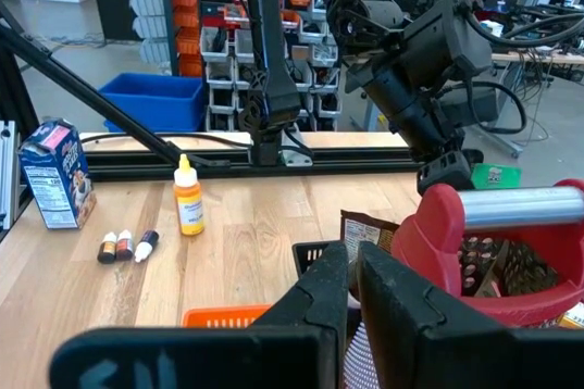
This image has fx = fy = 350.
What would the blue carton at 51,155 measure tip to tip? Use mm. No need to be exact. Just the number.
135
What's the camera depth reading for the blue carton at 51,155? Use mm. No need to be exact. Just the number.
413
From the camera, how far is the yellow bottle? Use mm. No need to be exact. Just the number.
450
